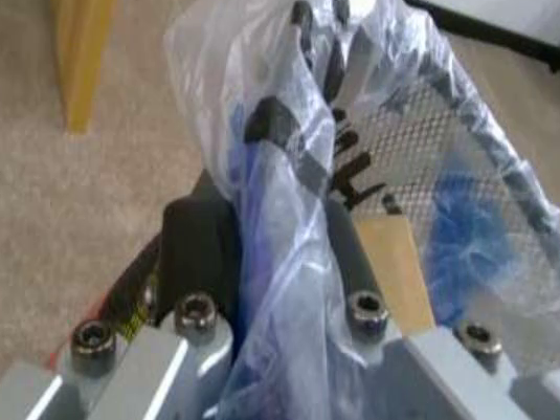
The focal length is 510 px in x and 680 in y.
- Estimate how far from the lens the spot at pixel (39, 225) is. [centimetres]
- Approx. 55.3 cm.
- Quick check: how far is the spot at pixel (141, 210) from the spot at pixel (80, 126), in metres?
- Approx. 0.123 m.
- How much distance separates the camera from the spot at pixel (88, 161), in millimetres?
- Approx. 640 mm.
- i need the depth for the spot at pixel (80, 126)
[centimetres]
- Approx. 65.1 cm.
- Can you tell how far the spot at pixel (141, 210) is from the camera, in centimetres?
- Approx. 64.4 cm.
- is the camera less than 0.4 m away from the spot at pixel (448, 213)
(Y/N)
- Y.
